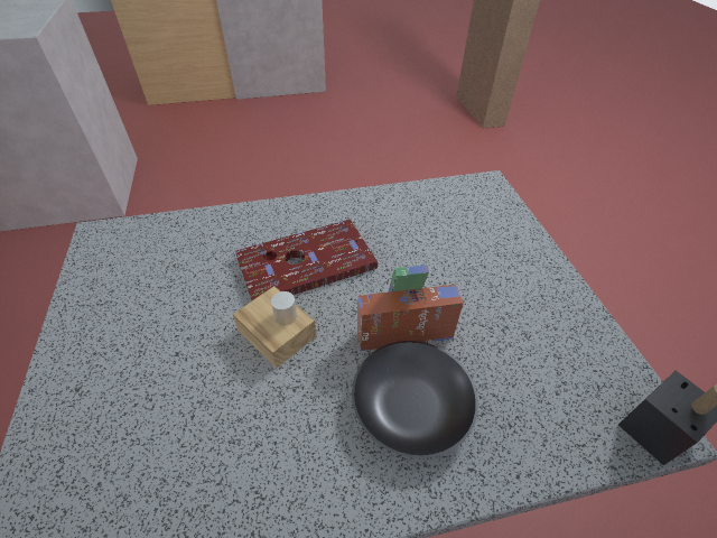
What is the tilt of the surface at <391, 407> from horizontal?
approximately 0°
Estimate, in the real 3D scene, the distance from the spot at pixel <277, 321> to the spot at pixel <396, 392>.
approximately 179 mm
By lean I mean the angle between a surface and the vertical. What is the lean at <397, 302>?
approximately 90°
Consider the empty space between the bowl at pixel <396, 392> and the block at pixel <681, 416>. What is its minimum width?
approximately 173 mm
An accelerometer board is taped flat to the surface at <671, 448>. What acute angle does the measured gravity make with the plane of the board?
approximately 0°
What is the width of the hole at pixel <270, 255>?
approximately 21 mm
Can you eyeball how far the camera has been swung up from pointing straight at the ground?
approximately 43°
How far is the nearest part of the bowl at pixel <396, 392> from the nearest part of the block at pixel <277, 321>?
approximately 85 mm
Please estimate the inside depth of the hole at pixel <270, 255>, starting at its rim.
approximately 9 mm
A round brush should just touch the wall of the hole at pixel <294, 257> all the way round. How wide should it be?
approximately 32 mm
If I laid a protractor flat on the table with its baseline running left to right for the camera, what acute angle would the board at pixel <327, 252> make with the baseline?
approximately 24°
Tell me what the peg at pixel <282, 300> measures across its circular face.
approximately 30 mm
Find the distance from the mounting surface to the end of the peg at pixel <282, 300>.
approximately 34 mm
